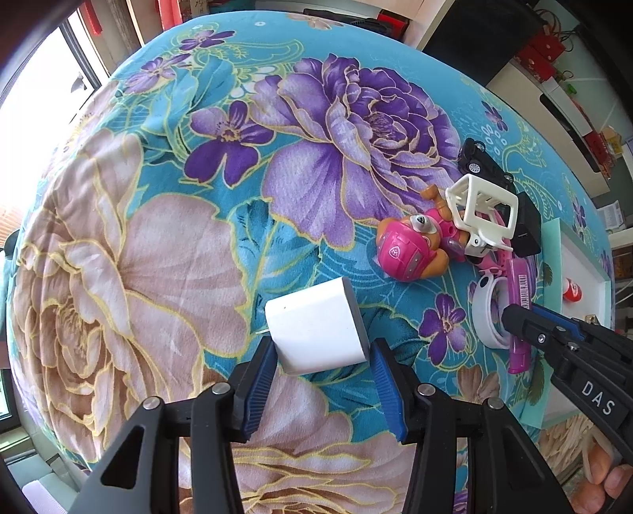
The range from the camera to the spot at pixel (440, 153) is 0.176 m.
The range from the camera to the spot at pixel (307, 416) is 0.130 m.
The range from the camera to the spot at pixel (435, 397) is 0.065 m.
